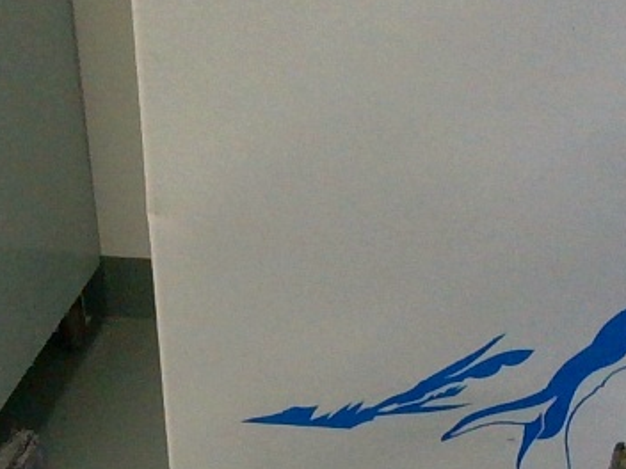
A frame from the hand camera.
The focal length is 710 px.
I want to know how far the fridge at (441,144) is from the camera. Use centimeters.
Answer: ~25.0 cm
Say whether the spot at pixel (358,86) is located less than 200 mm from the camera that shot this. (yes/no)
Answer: no
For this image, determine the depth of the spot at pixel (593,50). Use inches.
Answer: ~9.2 in
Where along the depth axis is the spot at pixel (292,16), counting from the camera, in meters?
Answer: ~0.236 m
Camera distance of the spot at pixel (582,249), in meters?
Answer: ~0.262 m
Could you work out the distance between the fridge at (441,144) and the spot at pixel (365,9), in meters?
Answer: ~0.051 m
